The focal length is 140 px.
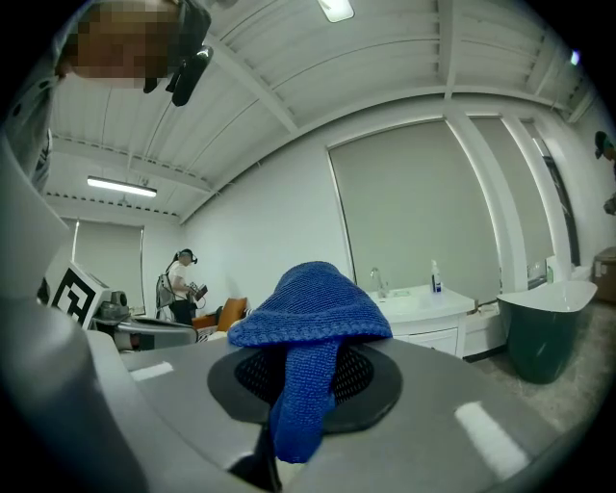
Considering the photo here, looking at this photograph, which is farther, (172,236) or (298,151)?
(172,236)

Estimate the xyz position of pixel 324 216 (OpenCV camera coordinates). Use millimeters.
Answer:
(166, -331, 1427)

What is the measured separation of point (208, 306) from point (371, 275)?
282.5cm

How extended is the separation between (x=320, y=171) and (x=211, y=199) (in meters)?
2.308

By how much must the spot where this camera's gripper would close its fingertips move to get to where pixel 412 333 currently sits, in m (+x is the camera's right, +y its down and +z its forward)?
(0.575, 0.407, 0.522)

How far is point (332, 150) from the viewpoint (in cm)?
157.5

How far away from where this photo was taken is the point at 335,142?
1500mm

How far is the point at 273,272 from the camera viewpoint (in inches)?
65.52

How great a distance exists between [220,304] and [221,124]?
2.612m

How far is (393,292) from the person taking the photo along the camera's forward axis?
1.032m

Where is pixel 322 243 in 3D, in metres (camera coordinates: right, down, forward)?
(0.145, -0.060, 1.419)

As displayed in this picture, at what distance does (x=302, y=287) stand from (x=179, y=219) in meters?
4.509

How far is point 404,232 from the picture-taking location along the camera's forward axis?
120.7cm

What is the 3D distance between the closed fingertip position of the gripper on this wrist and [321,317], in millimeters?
36

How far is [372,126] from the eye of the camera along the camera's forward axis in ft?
4.267

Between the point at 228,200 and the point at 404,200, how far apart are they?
2.490 m

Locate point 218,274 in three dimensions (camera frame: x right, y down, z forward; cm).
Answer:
(-152.1, 43.2, 221.1)

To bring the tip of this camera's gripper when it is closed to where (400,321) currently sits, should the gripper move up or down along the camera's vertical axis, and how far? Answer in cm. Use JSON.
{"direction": "down", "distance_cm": 31.9}

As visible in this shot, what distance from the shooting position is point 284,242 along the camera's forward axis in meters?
1.621

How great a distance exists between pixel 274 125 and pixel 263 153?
39.7 cm

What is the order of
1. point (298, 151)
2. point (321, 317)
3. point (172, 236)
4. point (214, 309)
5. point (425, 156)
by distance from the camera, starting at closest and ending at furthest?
point (321, 317)
point (425, 156)
point (298, 151)
point (214, 309)
point (172, 236)

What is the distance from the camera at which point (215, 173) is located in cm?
205.1

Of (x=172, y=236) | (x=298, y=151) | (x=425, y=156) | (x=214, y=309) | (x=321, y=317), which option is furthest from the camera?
(x=172, y=236)

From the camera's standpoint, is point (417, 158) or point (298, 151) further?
point (298, 151)

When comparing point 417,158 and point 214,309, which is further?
point 214,309

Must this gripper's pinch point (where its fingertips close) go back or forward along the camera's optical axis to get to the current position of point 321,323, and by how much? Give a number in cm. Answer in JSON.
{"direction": "back", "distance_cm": 3.2}

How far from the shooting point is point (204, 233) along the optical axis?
8.293 feet
